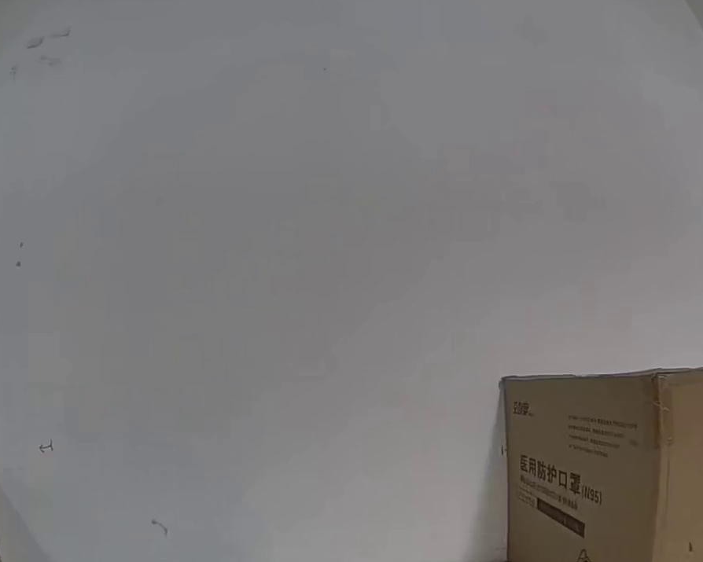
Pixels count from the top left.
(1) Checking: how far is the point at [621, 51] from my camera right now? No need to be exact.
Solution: 139 centimeters.
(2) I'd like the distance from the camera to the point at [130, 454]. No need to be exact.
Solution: 100 centimeters.
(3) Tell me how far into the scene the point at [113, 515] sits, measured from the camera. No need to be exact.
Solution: 95 centimeters.
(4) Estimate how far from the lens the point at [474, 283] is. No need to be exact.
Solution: 116 centimeters.
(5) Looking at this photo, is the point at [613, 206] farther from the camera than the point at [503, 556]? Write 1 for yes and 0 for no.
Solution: 1
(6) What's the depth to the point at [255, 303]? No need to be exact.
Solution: 112 centimeters.
